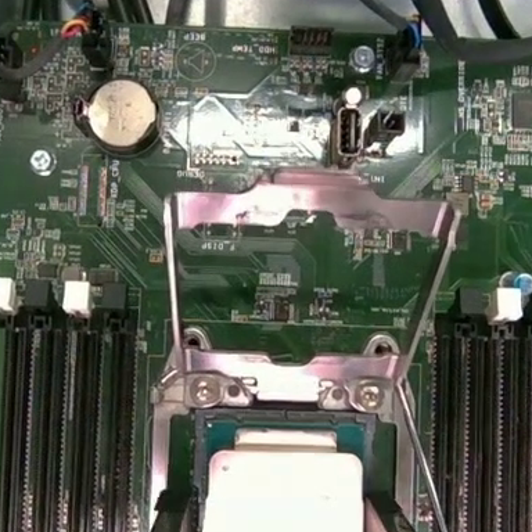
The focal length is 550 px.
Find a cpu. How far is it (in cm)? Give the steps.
Location: (283, 511)
Opposite edges: (201, 518), (363, 518)
Size in pixels = 363 - 201 = 162 px
Actual size: about 4.4 cm
Depth = focal length * actual size / size in pixels = 550 * 4.4 / 162 = 14.9 cm
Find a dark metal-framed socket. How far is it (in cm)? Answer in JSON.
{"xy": [277, 385], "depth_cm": 15.6}
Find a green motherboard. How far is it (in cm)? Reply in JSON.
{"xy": [525, 179], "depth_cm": 16.5}
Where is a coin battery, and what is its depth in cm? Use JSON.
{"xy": [121, 115], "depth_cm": 15.9}
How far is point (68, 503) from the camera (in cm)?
15.6
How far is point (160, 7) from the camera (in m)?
0.182
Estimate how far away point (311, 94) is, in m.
0.165
